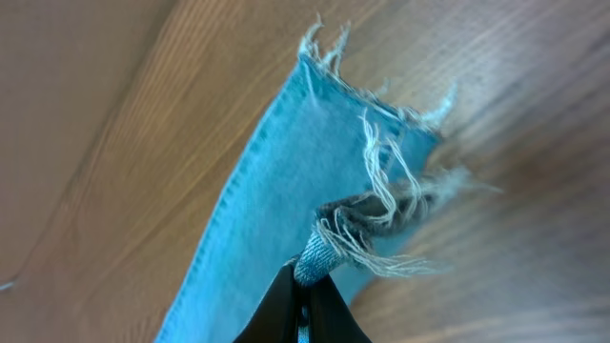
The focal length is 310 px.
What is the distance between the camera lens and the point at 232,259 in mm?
322

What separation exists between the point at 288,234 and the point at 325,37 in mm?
167

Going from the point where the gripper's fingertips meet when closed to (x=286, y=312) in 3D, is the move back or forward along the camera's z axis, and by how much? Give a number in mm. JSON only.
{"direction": "back", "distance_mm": 30}

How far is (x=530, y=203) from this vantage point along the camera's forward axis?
0.180 m

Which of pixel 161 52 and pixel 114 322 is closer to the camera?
pixel 161 52

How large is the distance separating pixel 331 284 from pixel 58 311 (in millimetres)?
783

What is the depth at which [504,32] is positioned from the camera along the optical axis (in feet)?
0.575

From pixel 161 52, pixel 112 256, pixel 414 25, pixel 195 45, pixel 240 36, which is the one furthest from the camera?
pixel 112 256

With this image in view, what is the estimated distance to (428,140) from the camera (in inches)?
8.03

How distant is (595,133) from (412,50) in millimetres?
109

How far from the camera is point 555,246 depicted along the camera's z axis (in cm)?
17.6

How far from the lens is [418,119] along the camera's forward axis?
0.206 metres

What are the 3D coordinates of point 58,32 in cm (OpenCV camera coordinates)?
(-22.8, -12.8, 28.6)

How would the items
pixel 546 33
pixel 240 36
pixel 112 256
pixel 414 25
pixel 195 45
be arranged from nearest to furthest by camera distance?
pixel 546 33
pixel 414 25
pixel 240 36
pixel 195 45
pixel 112 256

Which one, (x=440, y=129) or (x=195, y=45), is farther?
(x=195, y=45)

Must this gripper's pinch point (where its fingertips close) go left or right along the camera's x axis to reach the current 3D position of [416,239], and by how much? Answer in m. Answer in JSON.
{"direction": "right", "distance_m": 0.081}

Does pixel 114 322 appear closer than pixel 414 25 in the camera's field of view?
No

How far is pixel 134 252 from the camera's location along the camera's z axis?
42.8 cm

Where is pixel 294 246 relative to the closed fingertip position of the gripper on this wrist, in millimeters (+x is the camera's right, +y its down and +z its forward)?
(-7, 33, 181)

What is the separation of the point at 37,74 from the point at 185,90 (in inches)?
5.76

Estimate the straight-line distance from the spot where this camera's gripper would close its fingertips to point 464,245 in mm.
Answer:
152

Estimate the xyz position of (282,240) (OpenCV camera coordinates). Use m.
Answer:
(-0.018, 0.064, 0.282)

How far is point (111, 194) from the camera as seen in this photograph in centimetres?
44.2

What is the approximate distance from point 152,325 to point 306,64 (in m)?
0.414

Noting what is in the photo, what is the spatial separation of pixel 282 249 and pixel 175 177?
0.159 meters

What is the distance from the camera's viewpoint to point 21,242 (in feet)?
1.959

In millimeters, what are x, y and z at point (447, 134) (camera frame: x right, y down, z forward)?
(94, -23, 199)
